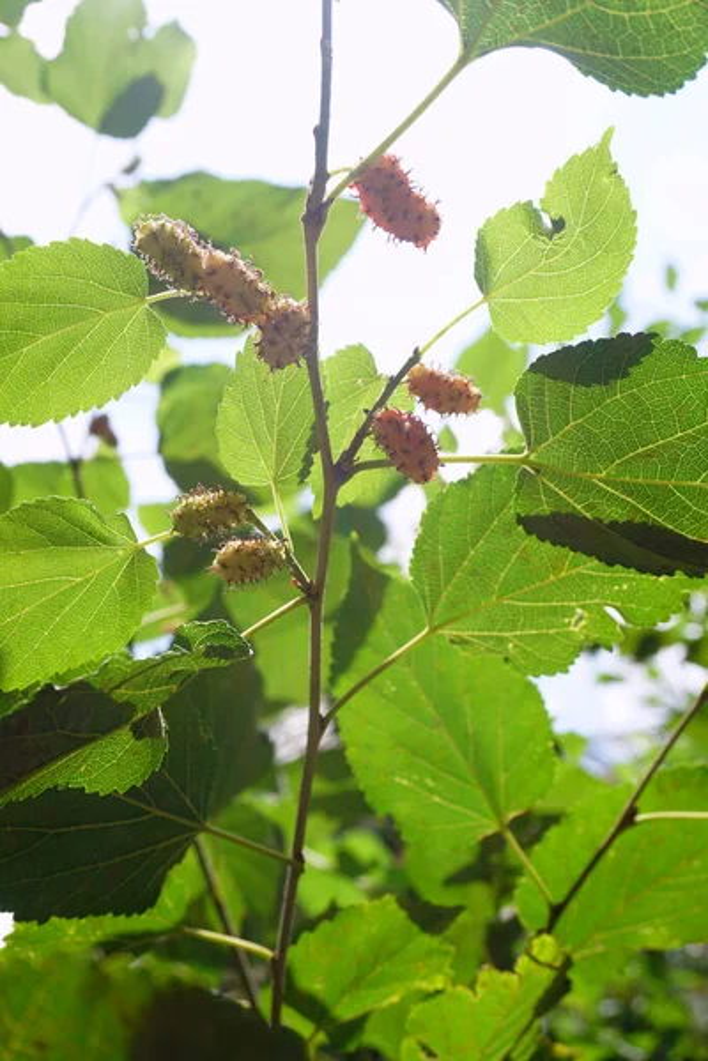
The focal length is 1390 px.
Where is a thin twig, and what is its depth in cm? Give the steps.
Pixel: (227, 925)
Opposite edges: (197, 839), (257, 1008)
Apparent size = sqrt((257 - 197)^2 + (1008 - 839)^2) = 179 px
Actual size: about 5.2 cm
Distance from the camera = focal length * actual size / apparent size = 1390 * 5.2 / 179 = 40.4 cm
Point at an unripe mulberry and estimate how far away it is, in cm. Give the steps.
Pixel: (397, 202)
Opposite edges: (367, 167), (430, 241)
Apparent size = sqrt((430 - 367)^2 + (241 - 167)^2) = 97 px
Actual size: about 2.4 cm
Distance from the camera = focal length * actual size / apparent size = 1390 * 2.4 / 97 = 34.4 cm
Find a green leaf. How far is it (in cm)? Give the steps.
Pixel: (524, 582)
Opposite edges: (418, 540), (652, 625)
Apparent size = sqrt((652 - 418)^2 + (625 - 540)^2) = 249 px
Actual size: about 6.4 cm
Distance from the camera = focal length * actual size / apparent size = 1390 * 6.4 / 249 = 35.7 cm
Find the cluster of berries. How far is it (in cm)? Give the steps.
Pixel: (225, 287)
Opposite edges: (138, 221), (305, 345)
Apparent size = sqrt((305 - 138)^2 + (345 - 221)^2) = 208 px
Actual size: about 4.9 cm
Distance from the camera = focal length * actual size / apparent size = 1390 * 4.9 / 208 = 32.7 cm
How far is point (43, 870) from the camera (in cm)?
32.9
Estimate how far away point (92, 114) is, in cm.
52.4
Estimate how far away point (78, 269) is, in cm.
32.9
